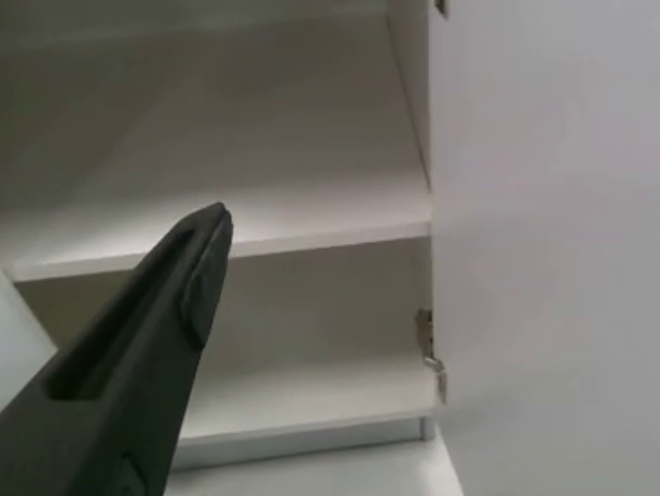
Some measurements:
The spot at pixel x=429, y=482 appears at a camera distance of 73.7 cm.
Between the spot at pixel x=644, y=93 and the spot at pixel x=586, y=292, the lens is nearest to the spot at pixel x=644, y=93.
The actual distance between the spot at pixel x=429, y=482 and the spot at pixel x=586, y=292 is close to 56.5 cm.
